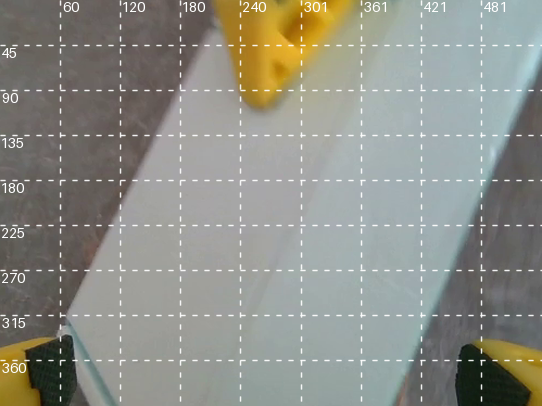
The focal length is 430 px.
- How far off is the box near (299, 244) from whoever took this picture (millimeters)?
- 107 mm
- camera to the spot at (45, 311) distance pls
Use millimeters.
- 215 mm
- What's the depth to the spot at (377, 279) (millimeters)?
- 91 mm
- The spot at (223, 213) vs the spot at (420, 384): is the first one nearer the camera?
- Yep
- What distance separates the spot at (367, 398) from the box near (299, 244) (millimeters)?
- 38 mm
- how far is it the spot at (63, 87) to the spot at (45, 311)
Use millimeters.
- 174 mm
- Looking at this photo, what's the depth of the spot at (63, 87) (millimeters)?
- 310 mm
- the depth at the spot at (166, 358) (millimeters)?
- 118 mm
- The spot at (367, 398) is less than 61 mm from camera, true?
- Nope
